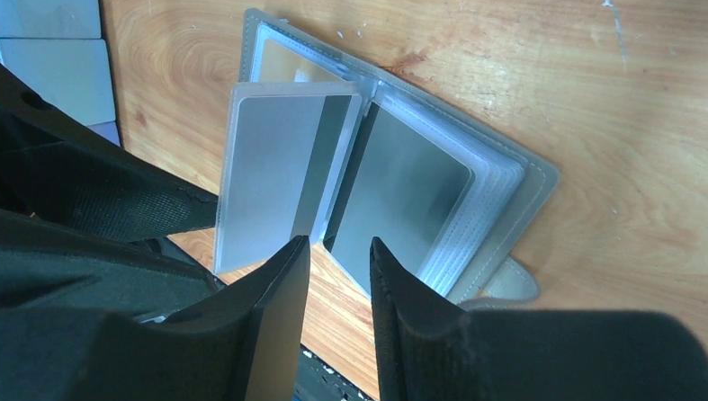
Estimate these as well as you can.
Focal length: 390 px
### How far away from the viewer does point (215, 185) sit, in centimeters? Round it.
28

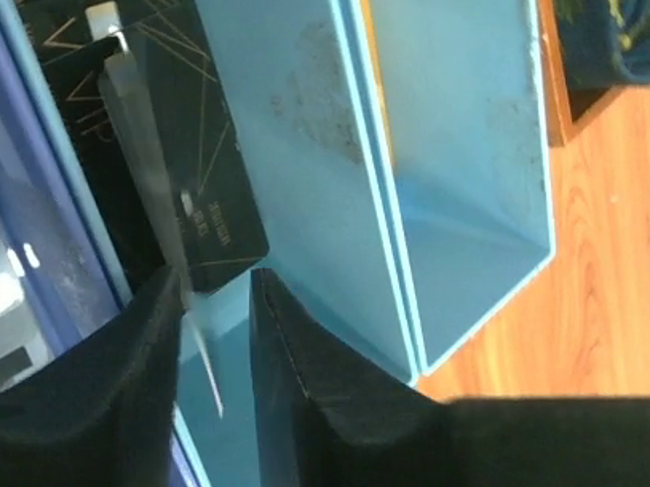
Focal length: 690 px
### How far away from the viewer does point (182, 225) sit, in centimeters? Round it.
20

